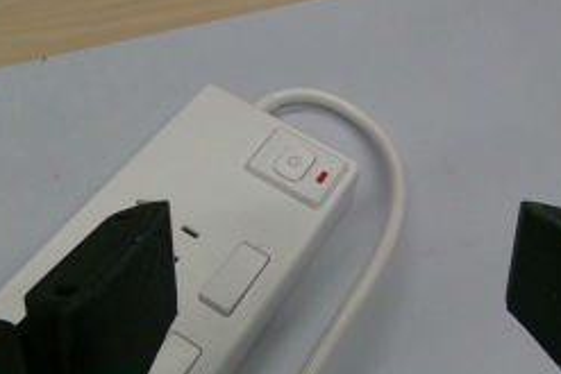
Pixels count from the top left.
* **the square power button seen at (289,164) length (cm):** 4
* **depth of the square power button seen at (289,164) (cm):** 22
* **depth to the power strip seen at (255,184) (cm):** 21
